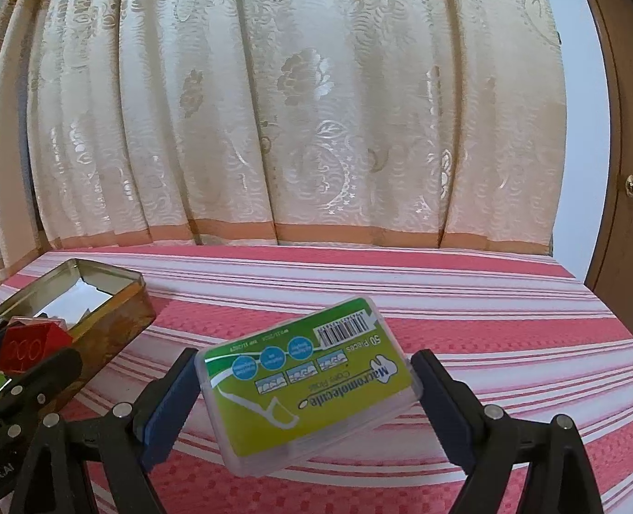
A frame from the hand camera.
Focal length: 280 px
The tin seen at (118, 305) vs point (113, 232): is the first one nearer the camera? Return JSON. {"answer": true}
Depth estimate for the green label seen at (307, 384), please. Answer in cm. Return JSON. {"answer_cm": 9.1}
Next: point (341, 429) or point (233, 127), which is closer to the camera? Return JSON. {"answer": "point (341, 429)"}
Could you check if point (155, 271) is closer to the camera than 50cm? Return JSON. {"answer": true}
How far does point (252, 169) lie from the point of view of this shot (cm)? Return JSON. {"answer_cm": 40.3}
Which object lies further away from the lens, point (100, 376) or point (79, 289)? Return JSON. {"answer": "point (79, 289)"}
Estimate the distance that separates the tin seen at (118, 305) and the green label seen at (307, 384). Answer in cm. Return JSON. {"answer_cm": 22.3}
